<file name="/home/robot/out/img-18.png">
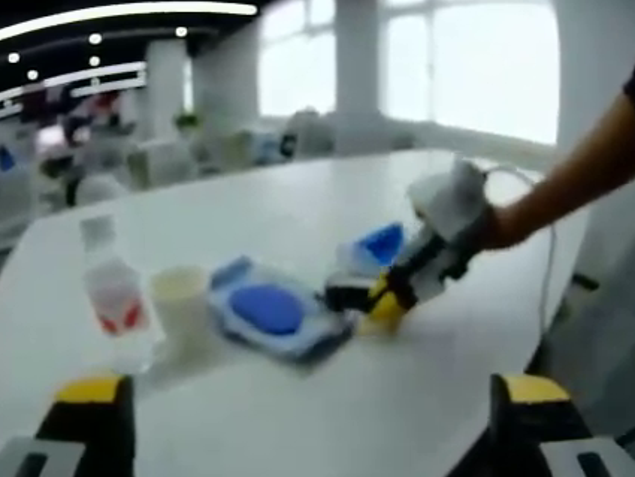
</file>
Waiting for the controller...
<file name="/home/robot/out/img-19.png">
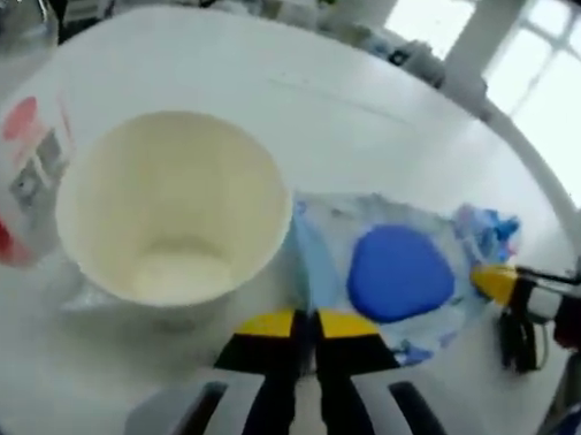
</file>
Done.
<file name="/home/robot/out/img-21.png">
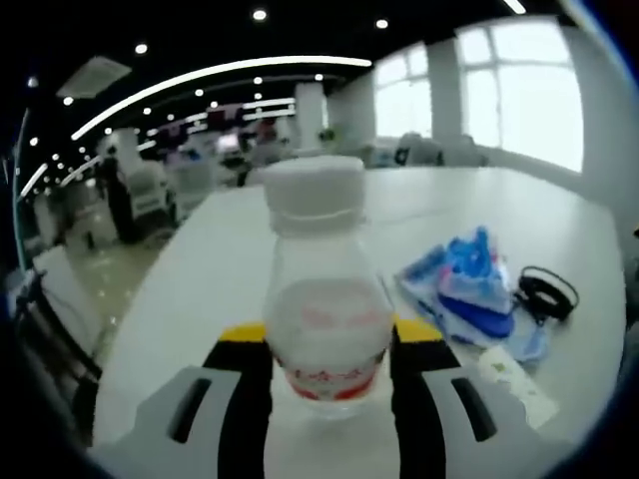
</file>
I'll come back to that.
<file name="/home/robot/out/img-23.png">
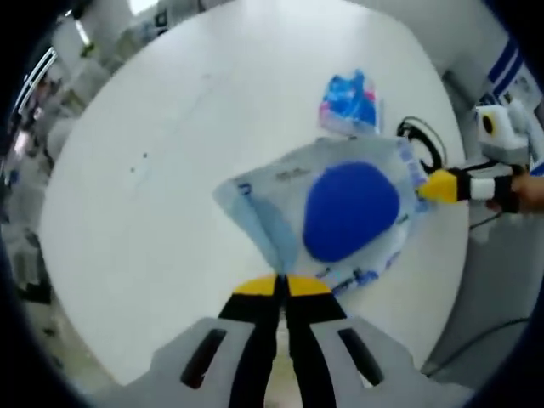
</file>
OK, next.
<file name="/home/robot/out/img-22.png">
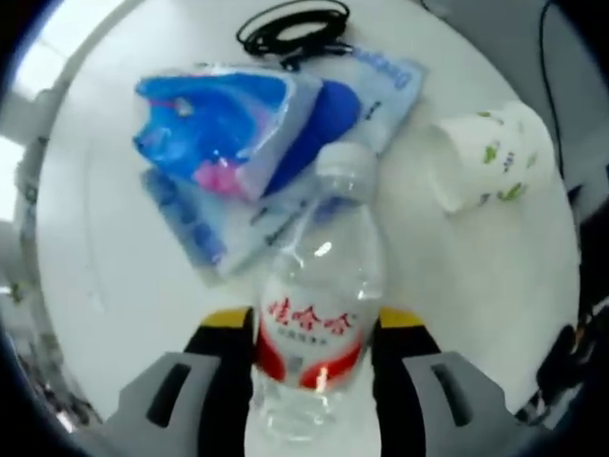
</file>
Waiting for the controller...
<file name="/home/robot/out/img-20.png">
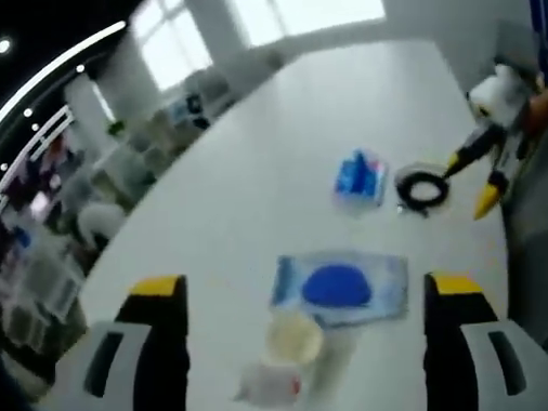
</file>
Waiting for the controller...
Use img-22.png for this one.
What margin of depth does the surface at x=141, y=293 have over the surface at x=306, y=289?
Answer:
0.07 m.
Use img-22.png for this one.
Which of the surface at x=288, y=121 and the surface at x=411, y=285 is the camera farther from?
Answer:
The surface at x=411, y=285.
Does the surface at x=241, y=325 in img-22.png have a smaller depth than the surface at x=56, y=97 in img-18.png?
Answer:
Yes.
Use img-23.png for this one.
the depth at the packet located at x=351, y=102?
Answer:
0.22 m.
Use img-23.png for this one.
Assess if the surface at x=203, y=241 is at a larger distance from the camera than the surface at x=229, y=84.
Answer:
No.
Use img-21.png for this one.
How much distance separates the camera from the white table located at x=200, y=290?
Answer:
0.27 m.
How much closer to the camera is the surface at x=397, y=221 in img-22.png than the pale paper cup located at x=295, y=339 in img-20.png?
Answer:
0.13 m.
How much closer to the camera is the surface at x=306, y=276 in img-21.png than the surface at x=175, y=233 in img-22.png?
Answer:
0.04 m.
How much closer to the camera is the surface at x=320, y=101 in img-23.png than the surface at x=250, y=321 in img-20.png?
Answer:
0.11 m.
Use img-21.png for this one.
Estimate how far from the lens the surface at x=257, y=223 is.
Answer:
0.49 m.
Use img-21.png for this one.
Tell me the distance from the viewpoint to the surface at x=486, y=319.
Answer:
0.17 m.
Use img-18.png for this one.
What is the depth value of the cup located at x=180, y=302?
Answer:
0.28 m.
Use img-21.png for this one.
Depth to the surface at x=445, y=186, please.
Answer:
0.73 m.
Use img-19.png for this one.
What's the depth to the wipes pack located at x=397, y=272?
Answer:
0.16 m.
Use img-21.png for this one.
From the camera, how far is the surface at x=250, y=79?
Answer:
3.63 m.
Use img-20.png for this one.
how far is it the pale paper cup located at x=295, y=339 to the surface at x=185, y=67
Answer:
3.79 m.
